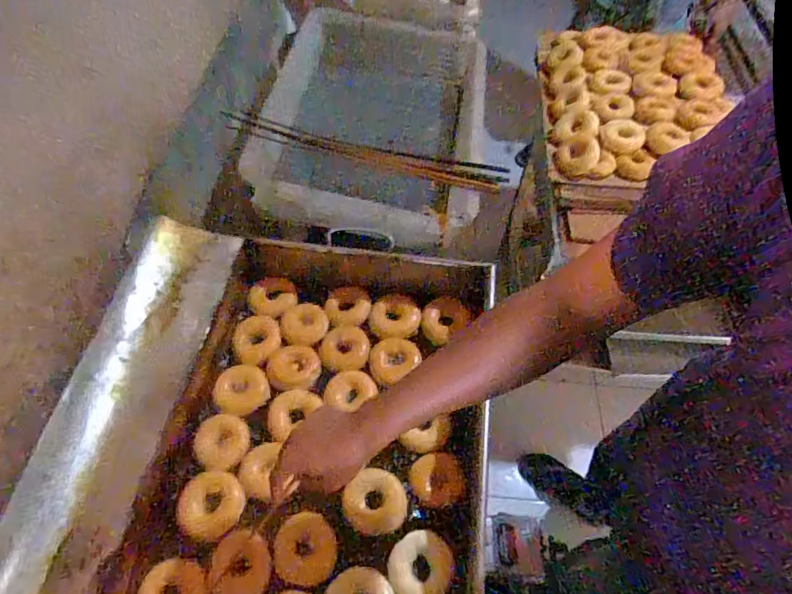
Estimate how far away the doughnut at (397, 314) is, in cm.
90.9
